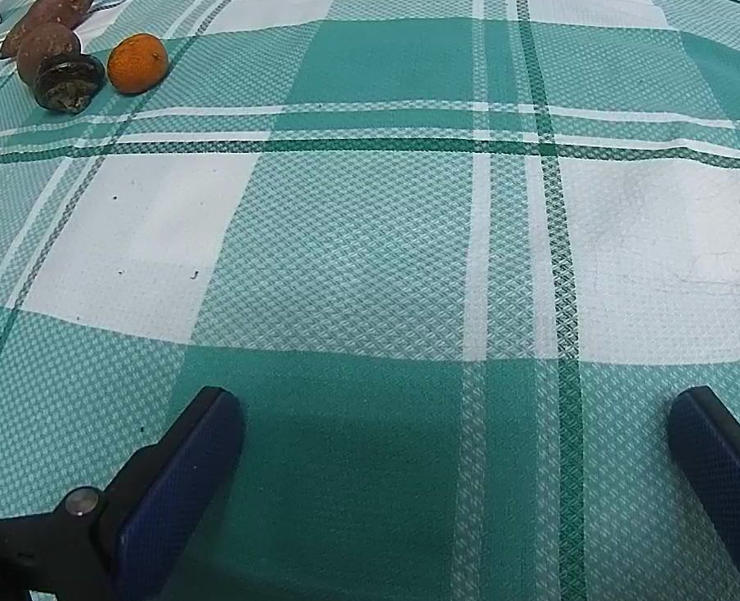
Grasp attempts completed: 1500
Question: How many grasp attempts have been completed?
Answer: 1500 grasp attempts

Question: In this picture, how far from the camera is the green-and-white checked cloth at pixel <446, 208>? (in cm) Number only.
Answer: 14.7

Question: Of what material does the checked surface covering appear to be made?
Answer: It appears to be made of woven fabric.

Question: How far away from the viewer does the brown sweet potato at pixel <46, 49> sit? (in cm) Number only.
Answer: 20.8

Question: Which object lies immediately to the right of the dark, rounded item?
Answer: A small orange citrus fruit lies immediately to the right of the dark, rounded item.

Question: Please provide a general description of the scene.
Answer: A checked cloth in green and white fills most of the view. A few pieces of produce, including a small orange fruit, are gathered in the upper left corner. Two dark gripper fingers with blue pads reach in from the lower left and right edges.

